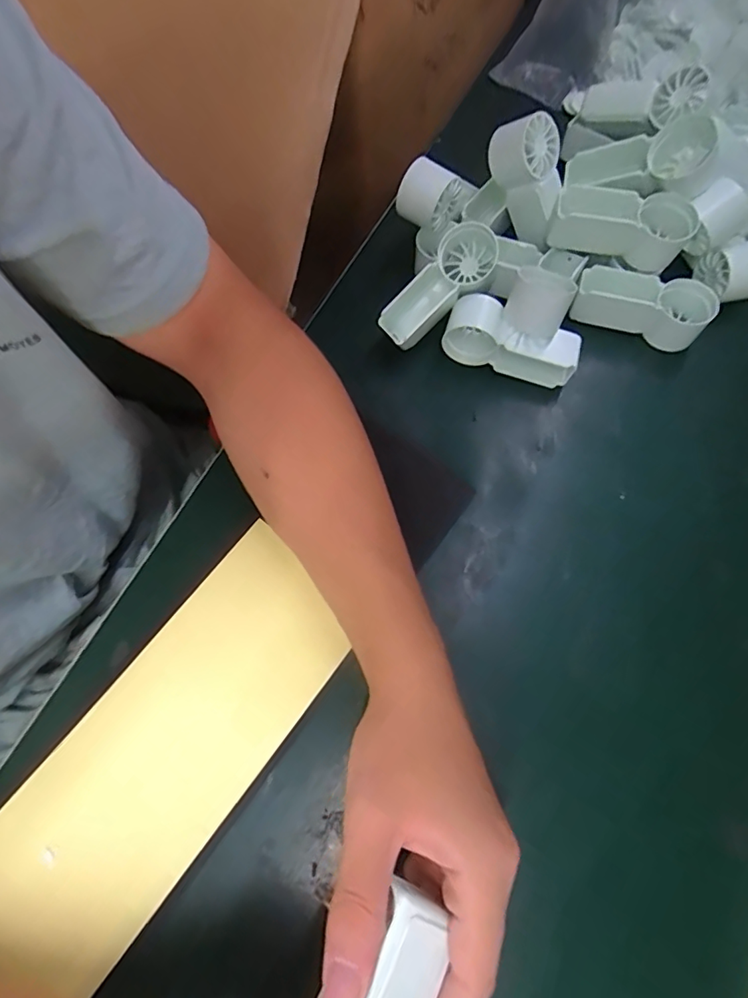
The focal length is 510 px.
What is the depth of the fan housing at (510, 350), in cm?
36.7
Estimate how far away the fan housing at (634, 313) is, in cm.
37.6
